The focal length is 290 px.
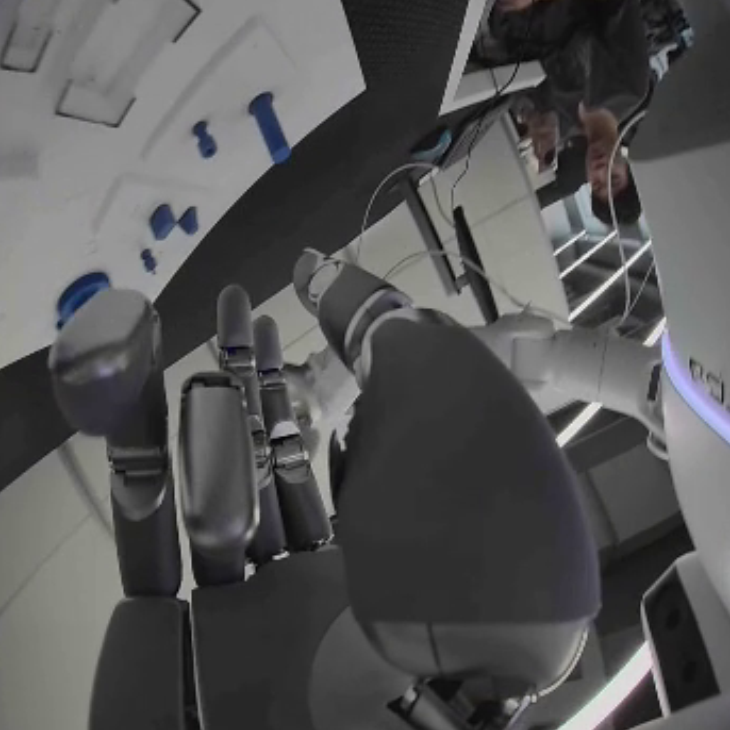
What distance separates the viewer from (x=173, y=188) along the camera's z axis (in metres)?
0.193

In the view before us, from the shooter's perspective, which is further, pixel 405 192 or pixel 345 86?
pixel 405 192

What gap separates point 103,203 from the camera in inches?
5.52

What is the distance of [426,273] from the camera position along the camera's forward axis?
1.403 m

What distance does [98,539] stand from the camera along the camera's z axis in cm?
83.2

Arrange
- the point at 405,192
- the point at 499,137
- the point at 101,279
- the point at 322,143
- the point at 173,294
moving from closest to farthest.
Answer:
the point at 101,279
the point at 322,143
the point at 173,294
the point at 405,192
the point at 499,137

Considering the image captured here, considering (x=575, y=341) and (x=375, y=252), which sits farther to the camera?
(x=375, y=252)

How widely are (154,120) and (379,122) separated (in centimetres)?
31.7

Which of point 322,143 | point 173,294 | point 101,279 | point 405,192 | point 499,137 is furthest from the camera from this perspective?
point 499,137

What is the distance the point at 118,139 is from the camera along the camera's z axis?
0.112 m

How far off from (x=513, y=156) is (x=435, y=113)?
939 mm

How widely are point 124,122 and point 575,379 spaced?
1.704 feet

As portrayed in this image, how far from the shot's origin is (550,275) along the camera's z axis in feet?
3.876

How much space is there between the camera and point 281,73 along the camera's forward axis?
6.56 inches

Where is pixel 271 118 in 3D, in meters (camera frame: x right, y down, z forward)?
(-0.066, -0.149, 0.177)

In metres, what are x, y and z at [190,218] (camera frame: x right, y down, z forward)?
(-0.168, -0.118, 0.234)

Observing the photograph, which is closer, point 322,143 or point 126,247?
point 126,247

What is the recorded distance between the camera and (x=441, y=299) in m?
1.409

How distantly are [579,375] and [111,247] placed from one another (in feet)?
1.848

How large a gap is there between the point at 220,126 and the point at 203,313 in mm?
576

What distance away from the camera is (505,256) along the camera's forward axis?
122.3 cm

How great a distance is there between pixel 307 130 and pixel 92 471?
1.386 m

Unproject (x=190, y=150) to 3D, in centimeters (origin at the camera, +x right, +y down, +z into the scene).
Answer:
(-13.0, -13.6, 17.1)
